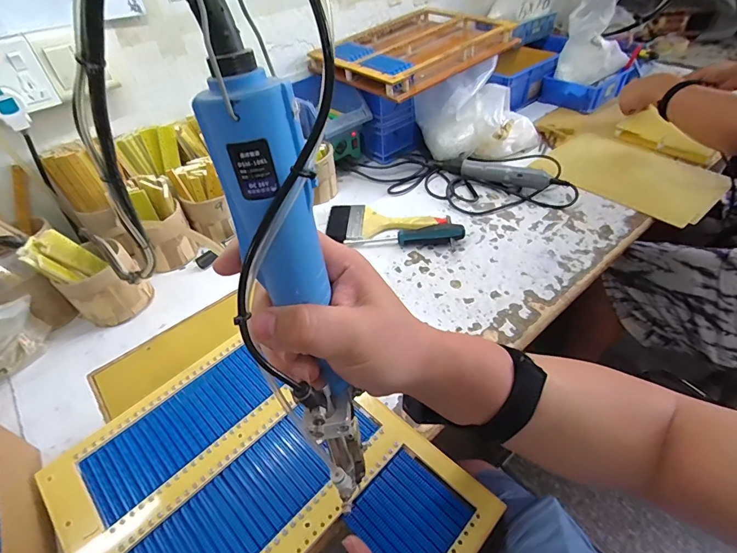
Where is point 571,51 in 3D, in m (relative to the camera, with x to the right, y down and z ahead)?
(0.532, -0.591, 1.065)

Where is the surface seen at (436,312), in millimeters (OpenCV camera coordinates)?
(99, 53, 587)

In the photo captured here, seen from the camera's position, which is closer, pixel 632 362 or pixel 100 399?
pixel 100 399

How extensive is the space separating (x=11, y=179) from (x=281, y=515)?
2.253ft

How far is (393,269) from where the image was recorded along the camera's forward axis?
663 mm

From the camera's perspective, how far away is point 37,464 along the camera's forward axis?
1.444 ft

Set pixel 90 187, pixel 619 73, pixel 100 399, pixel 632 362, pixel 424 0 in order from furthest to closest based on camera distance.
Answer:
pixel 632 362
pixel 619 73
pixel 424 0
pixel 90 187
pixel 100 399

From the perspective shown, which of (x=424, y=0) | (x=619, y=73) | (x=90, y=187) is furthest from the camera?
(x=619, y=73)

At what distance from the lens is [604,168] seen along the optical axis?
0.96m

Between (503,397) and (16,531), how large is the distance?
0.42 m

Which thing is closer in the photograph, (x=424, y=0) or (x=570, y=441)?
(x=570, y=441)

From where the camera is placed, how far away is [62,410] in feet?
1.69

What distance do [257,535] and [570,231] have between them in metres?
0.65

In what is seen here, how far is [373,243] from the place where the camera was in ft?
2.34

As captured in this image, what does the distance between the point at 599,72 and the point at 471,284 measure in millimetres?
915

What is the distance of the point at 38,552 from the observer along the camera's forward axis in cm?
36.2

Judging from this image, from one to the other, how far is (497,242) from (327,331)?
21.79 inches

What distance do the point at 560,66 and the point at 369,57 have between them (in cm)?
62.0

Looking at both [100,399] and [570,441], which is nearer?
[570,441]

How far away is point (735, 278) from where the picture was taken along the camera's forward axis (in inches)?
31.90

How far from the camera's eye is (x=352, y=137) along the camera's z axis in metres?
0.91

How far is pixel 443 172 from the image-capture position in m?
0.87

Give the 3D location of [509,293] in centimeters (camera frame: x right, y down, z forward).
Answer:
(21.0, 2.5, 60.7)
